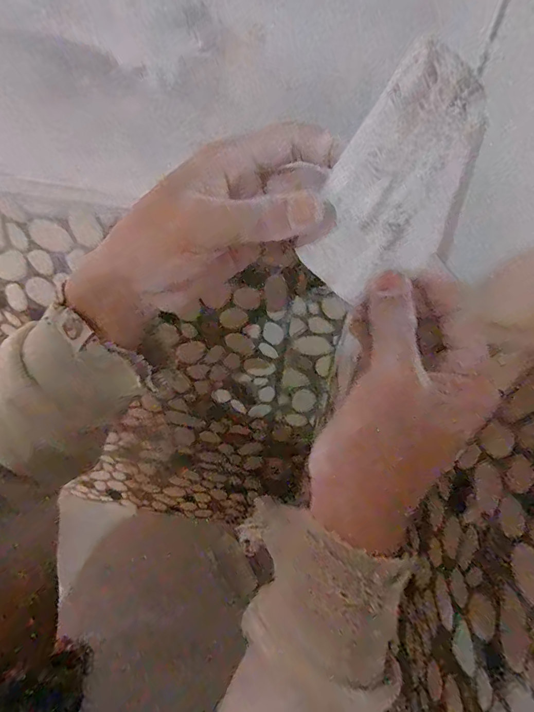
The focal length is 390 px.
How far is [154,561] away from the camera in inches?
13.07

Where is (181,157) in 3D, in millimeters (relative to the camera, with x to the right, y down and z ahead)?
(-66, -153, 303)

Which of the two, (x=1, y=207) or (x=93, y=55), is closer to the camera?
(x=93, y=55)

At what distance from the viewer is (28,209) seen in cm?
32.4

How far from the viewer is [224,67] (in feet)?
0.854

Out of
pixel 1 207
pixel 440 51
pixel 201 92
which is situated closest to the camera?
pixel 440 51

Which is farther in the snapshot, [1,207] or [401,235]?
[1,207]

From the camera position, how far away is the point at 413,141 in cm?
15.4

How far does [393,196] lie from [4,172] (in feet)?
1.012

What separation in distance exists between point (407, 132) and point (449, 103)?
16mm

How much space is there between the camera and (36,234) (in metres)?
0.341

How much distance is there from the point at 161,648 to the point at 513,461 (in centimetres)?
28.1

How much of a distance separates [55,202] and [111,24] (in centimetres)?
13.5

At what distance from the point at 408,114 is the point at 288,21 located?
148 mm

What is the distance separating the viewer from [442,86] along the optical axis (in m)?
0.143

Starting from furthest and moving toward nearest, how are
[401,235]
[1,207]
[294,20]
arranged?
[1,207] → [294,20] → [401,235]

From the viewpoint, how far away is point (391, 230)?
17.3 centimetres

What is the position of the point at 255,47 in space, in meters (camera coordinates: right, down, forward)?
(-0.007, -0.196, 0.250)

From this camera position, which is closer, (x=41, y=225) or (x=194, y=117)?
(x=194, y=117)

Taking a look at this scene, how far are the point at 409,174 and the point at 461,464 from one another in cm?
19.2

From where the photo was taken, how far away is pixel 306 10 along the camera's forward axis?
235 mm

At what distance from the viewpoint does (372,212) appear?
173mm

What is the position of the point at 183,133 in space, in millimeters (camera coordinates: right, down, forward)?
(-62, -165, 292)
